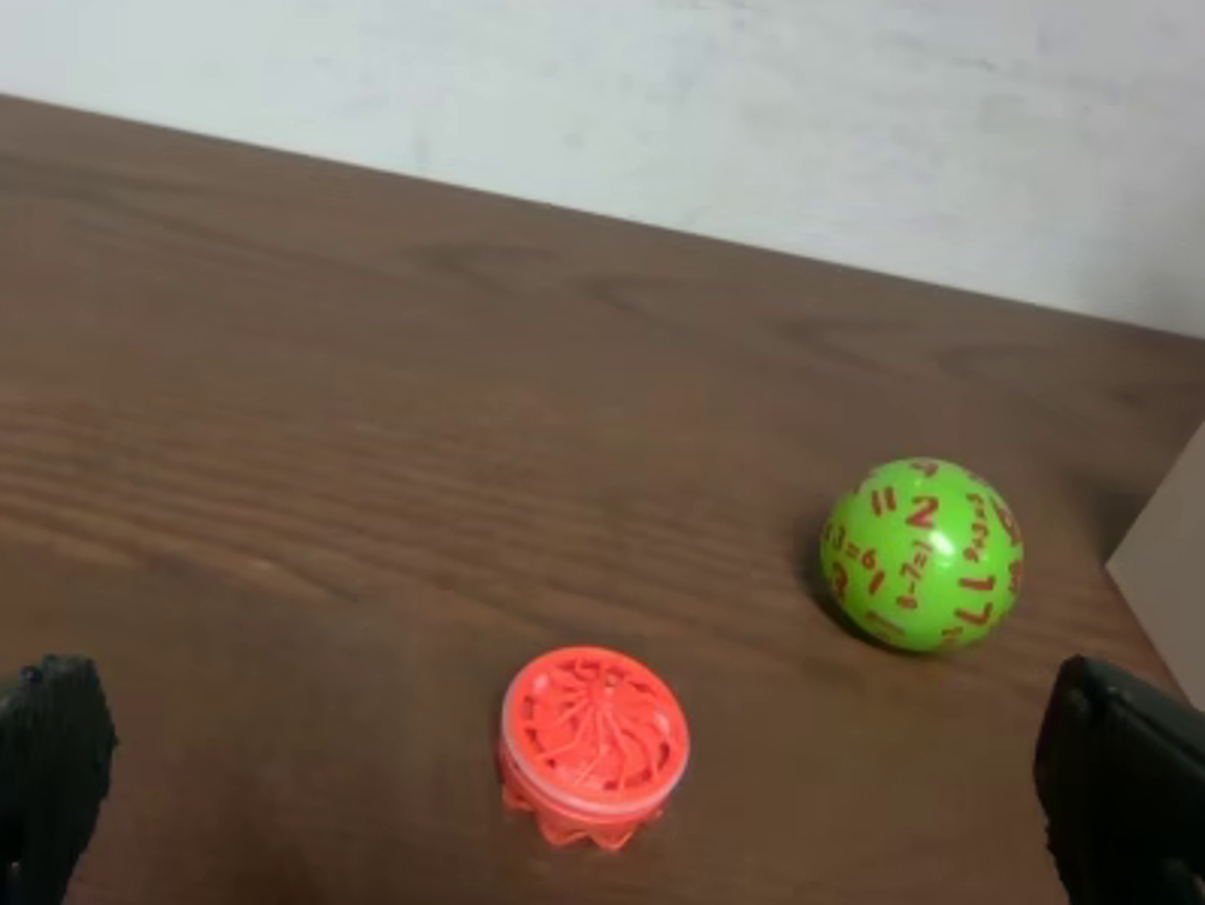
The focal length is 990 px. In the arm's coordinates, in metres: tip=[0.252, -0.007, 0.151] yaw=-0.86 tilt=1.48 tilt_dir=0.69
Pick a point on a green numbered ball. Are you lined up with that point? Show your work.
Green numbered ball: pixel (924, 537)
Spot straight below the gripper: below the image
Offset right in the image ≈ 0.145 m
Offset up in the image ≈ 0.177 m
Image right, in the arm's axes = (cos(yaw), sin(yaw)) = (cos(-0.86), sin(-0.86)) = (0.652, -0.758)
Image up, in the arm's axes = (-sin(yaw), cos(yaw)) = (0.758, 0.652)
Move = offset right · image right + offset up · image up = 0.145 · (0.652, -0.758) + 0.177 · (0.758, 0.652) = (0.229, 0.005) m
New position = tip + move = (0.252, -0.007) + (0.229, 0.005) = (0.481, -0.002) m
Distance to move = √(0.229² + 0.005²) = 0.229 m
Lined up (within 0.02 m)? 0.229 ≥ 0.02, so no
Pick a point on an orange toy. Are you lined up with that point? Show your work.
Orange toy: pixel (594, 743)
Spot straight below the gripper: below the image
Offset right in the image ≈ 0.042 m
Offset up in the image ≈ 0.107 m
Image right, in the arm's axes = (cos(yaw), sin(yaw)) = (cos(-0.86), sin(-0.86)) = (0.652, -0.758)
Image up, in the arm's axes = (-sin(yaw), cos(yaw)) = (0.758, 0.652)
Move = offset right · image right + offset up · image up = 0.042 · (0.652, -0.758) + 0.107 · (0.758, 0.652) = (0.108, 0.038) m
New position = tip + move = (0.252, -0.007) + (0.108, 0.038) = (0.360, 0.031) m
Distance to move = √(0.108² + 0.038²) = 0.114 m
Lined up (within 0.02 m)? 0.114 ≥ 0.02, so no
